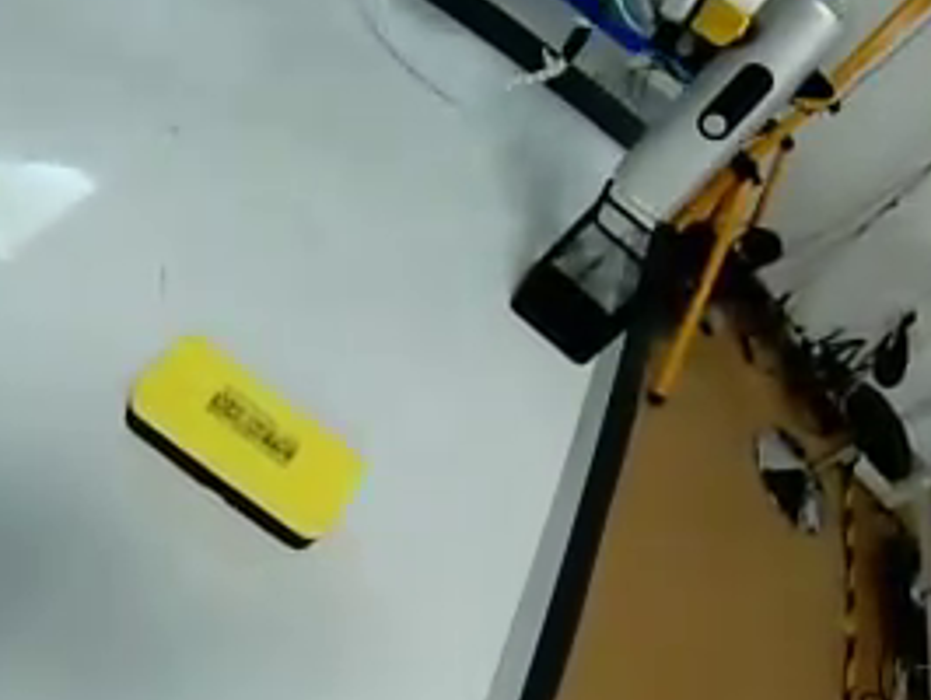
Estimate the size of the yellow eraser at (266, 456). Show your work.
True span: about 10.8 cm
Edge pixels: (148, 370), (341, 510)
Apparent span = sqrt((341 - 148)^2 + (510 - 370)^2) = 238 px
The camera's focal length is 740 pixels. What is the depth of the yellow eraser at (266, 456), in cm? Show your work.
Depth = focal length * true span / apparent span = 740 * 10.8 / 238 = 33.6 cm
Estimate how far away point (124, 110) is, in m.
0.407
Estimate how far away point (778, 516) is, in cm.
209.1
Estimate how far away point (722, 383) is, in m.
2.274
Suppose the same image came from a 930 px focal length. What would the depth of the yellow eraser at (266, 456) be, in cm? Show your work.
Depth = focal length * true span / apparent span = 930 * 10.8 / 238 = 42.2 cm
